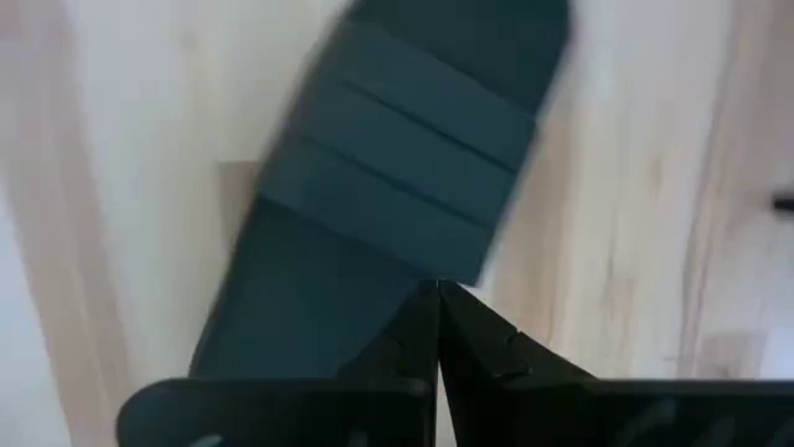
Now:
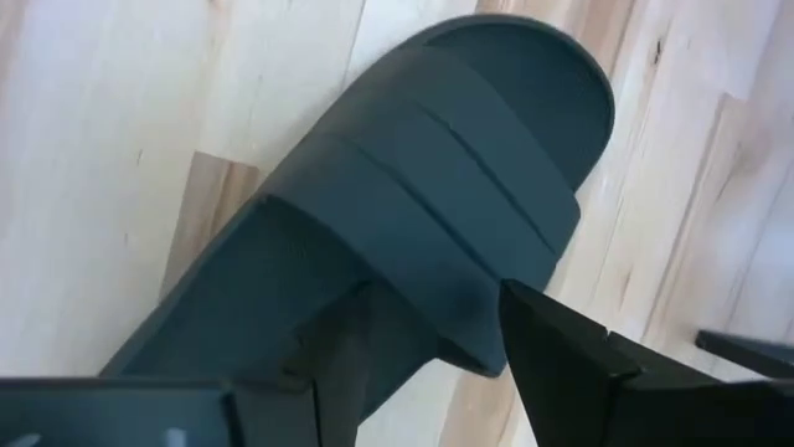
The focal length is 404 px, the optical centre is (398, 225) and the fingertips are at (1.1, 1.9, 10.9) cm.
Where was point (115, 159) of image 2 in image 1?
[169, 185]
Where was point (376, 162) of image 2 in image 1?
[321, 140]
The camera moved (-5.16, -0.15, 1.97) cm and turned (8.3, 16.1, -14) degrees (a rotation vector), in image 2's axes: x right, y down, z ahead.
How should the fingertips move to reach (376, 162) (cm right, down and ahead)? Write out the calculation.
Match in image 1: (321, 140)
Lens distortion: small
Without the rotation = (321, 140) rotated by (-8.3, -16.1, 14) degrees = (216, 163)
Parallax in x = 216 - 376 = -160 px
Pixels from centre = 216 - 398 = -182 px
Depth = (focal length * move right - pixels from centre * move ahead) / parallax = (404 * (-5.16) - (-182) * 1.97) / (-160) = (-2084.64 - (-358.54)) / (-160) = -1726.1 / (-160) = 10.8 cm
Right of the camera = (x - centre x) * depth / focal length = (376 - 398) * 10.8 / 404 = -0.6 cm
Down from the camera = (y - centre y) * depth / focal length = (162 - 225) * 10.8 / 404 = -1.7 cm
Offset = (right, down, depth) - fingertips = (-0.6, -1.7, 10.8) - (1.1, 1.9, 10.9) = (-1.7, -3.6, -0.1) cm
Would the fingertips close on that exact spot? no
